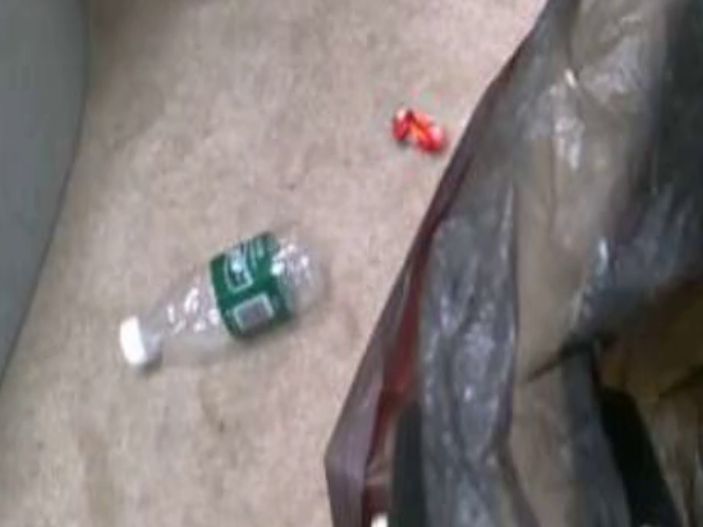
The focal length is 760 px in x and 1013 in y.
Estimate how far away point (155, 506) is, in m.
0.657
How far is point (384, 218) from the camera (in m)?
0.756
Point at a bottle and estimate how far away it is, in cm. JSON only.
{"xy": [265, 279], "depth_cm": 68.5}
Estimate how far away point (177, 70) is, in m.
0.945
